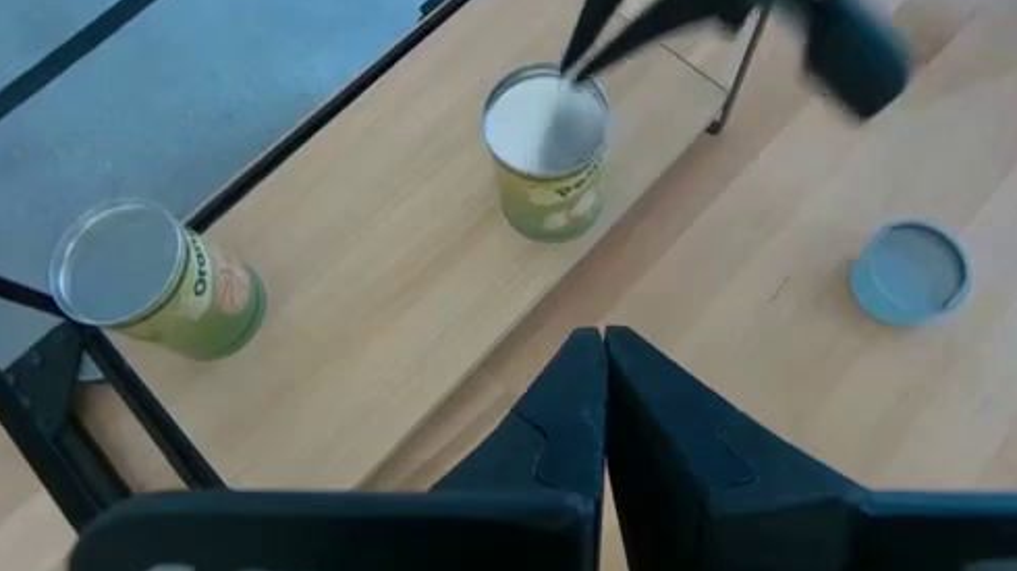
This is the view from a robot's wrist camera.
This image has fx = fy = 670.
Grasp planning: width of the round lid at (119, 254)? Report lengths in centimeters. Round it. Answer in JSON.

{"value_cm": 7}

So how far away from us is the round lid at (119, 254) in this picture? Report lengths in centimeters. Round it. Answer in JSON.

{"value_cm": 35}

